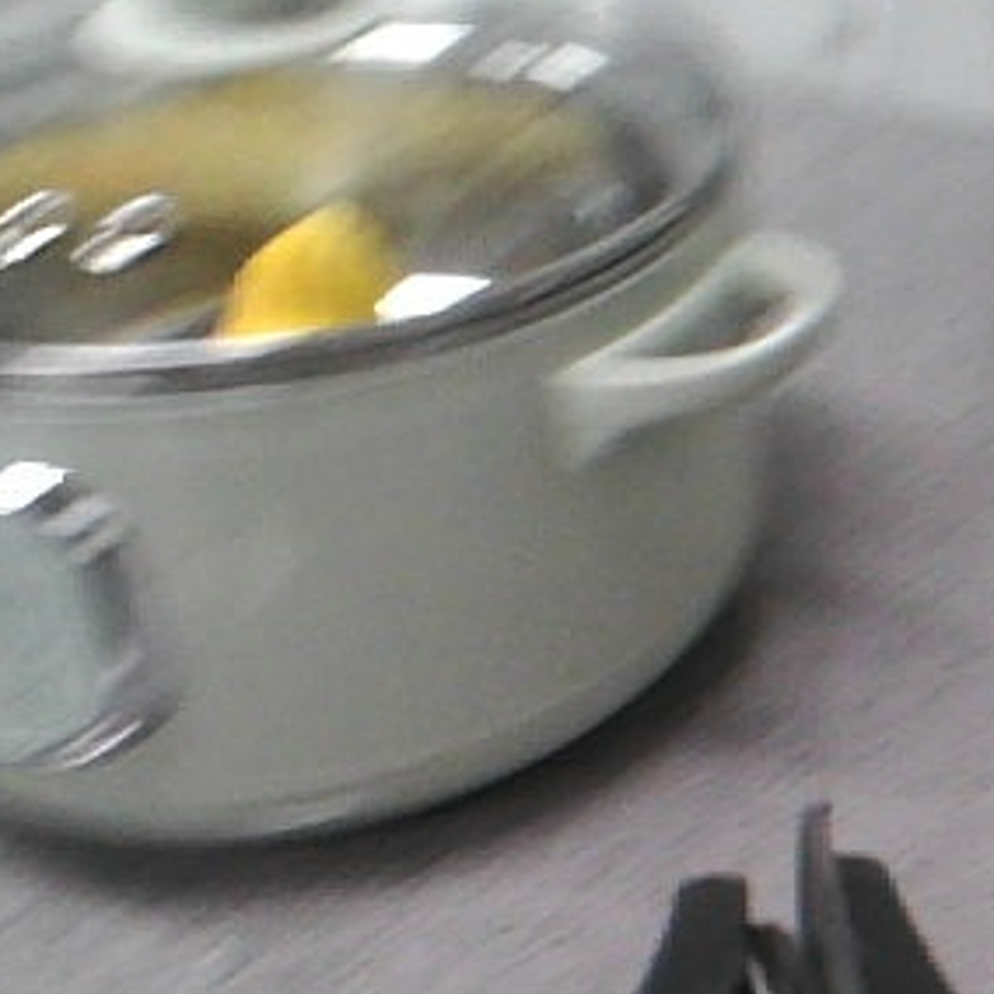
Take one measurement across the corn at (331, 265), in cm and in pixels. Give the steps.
Actual size ≈ 4.2 cm
Opposite edges: (231, 284), (393, 255)
Apparent size = √((393 - 231)² + (284 - 255)²) = 165 px
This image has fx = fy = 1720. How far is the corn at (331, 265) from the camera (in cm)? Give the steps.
Depth = focal length × actual size / apparent size = 1720 × 4.2 / 165 = 43.8 cm
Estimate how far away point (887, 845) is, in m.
0.415
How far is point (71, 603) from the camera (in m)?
0.351
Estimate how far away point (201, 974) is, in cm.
39.0
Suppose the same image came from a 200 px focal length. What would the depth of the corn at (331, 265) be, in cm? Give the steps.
Depth = focal length × actual size / apparent size = 200 × 4.2 / 165 = 5.1 cm
